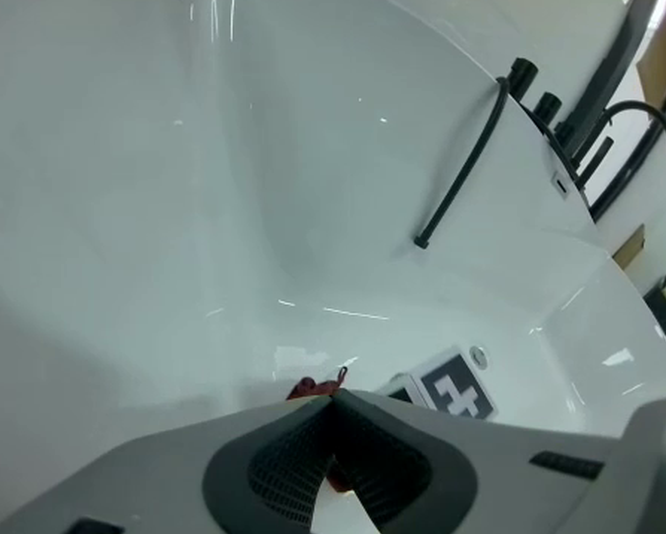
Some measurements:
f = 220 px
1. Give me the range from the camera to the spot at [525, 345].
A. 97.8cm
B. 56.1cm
B
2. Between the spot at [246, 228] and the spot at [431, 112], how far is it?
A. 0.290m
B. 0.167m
A
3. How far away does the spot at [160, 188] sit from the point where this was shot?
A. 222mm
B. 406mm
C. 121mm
A
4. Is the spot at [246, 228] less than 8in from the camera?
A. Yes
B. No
B
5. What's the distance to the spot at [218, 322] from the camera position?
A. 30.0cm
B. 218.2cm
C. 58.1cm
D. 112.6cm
A
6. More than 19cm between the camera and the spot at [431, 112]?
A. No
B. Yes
B
